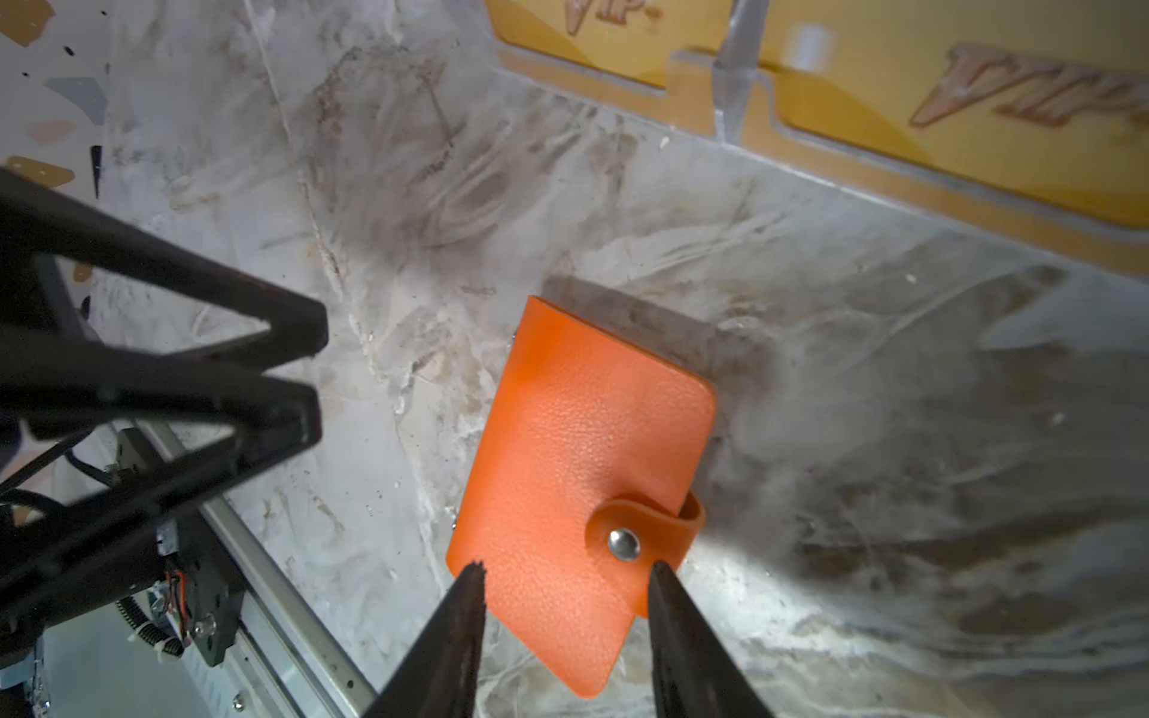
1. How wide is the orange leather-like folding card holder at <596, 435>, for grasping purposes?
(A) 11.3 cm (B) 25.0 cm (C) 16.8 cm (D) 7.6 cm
D
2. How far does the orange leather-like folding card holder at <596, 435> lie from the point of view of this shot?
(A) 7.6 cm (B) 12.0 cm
B
